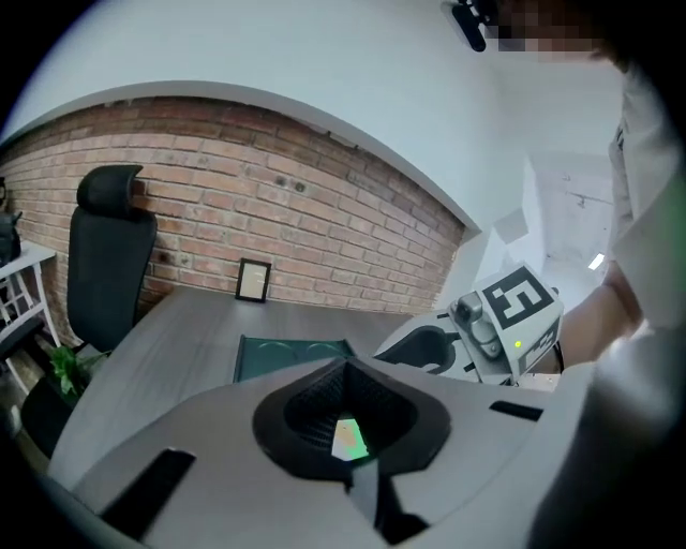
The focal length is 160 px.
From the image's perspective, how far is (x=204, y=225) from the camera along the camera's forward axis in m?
0.47

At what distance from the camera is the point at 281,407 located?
5.1 cm

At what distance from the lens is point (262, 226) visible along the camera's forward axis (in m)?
0.55

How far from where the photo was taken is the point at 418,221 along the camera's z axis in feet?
2.62

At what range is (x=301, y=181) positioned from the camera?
0.55 metres

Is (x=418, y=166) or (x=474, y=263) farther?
(x=474, y=263)

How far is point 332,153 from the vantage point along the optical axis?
54.6 centimetres

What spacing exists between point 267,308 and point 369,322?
1.472ft

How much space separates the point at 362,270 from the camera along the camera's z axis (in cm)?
76.7

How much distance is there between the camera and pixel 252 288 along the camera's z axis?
57.0cm

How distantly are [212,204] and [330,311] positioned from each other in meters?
0.64

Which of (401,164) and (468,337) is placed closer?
(468,337)

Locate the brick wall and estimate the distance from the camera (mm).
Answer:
(323,214), 616 mm

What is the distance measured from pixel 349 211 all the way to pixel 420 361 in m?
0.60

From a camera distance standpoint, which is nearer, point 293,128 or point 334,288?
point 293,128

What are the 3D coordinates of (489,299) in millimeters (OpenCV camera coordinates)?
(147, 25, 127)

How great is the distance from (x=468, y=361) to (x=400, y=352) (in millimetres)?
82

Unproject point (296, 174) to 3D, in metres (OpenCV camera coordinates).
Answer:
(-0.164, -0.370, 0.530)
